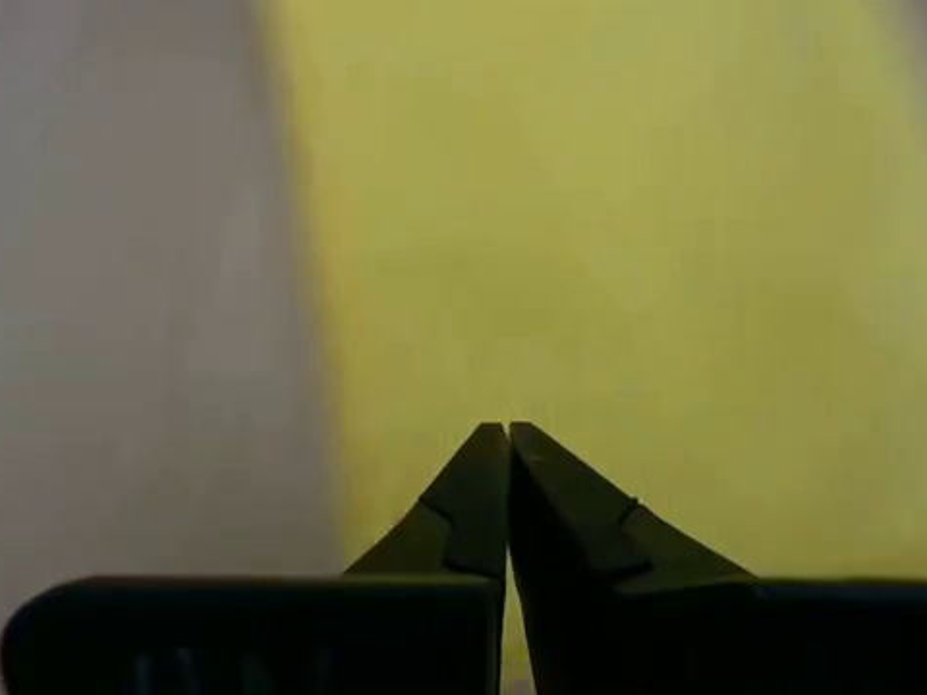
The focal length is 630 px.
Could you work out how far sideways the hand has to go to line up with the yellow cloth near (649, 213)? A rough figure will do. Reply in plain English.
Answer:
Compared with the fingertips, the yellow cloth near (649, 213) sits off to the side by 4 centimetres right.
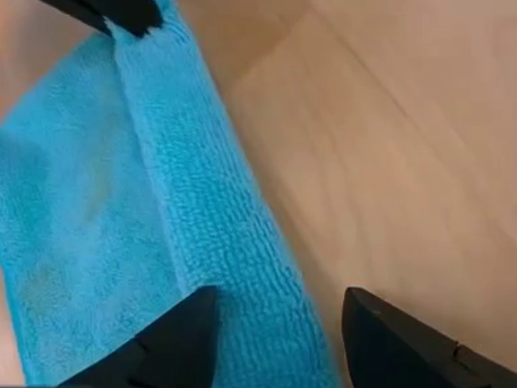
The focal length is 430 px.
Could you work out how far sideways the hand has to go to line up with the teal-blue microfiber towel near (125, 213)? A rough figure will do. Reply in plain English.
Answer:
Compared with the fingertips, the teal-blue microfiber towel near (125, 213) sits off to the side by 6 centimetres left.
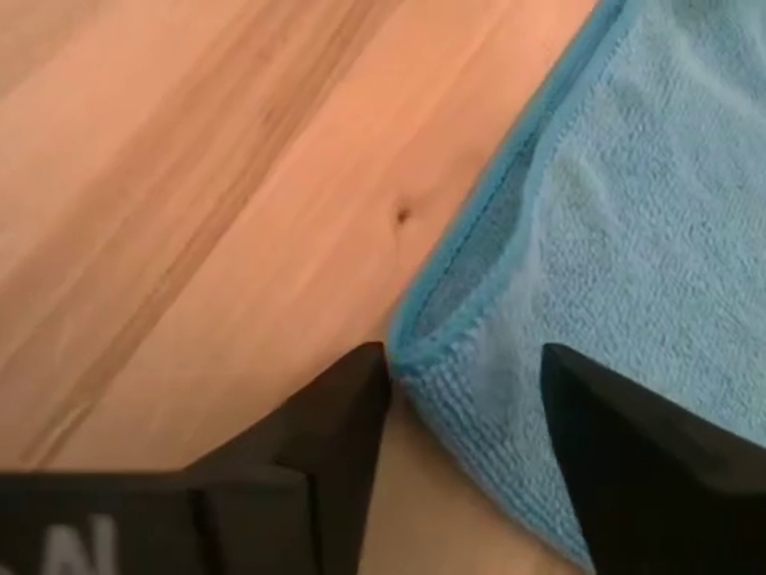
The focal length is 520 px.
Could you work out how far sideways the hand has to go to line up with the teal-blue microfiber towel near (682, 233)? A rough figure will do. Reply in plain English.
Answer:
Compared with the fingertips, the teal-blue microfiber towel near (682, 233) sits off to the side by 7 centimetres right.
